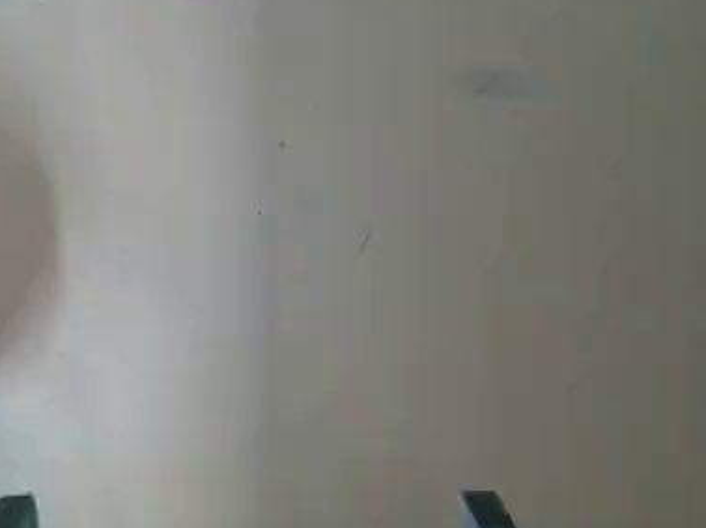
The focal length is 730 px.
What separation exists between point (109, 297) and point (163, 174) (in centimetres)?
11.4

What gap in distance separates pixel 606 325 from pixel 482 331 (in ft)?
0.309

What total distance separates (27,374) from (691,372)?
1.785 ft

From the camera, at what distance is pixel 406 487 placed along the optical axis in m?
0.614

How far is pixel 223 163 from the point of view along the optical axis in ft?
1.839

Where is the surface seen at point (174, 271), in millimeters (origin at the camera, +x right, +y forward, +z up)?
(-146, 581, -6)

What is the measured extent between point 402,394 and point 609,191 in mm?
225

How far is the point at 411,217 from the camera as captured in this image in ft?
1.855

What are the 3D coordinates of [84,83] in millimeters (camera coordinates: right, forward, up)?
(-211, 550, 143)

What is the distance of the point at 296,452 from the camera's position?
2.003 feet

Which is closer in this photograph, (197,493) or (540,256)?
(540,256)

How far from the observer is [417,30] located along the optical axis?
1.759ft

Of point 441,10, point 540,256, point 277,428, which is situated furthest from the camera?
point 277,428

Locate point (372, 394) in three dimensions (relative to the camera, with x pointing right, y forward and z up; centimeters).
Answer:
(1.5, 59.8, -10.7)

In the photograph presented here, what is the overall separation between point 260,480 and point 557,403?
0.254 m

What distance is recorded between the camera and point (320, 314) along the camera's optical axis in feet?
1.917

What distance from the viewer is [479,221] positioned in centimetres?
56.5

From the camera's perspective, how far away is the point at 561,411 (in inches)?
23.45

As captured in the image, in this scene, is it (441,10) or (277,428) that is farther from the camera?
(277,428)

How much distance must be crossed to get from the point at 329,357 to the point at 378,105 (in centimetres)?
20.4

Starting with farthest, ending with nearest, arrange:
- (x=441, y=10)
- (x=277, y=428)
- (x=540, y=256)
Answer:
1. (x=277, y=428)
2. (x=540, y=256)
3. (x=441, y=10)

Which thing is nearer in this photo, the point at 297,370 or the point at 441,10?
the point at 441,10

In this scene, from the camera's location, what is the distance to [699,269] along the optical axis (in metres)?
0.568
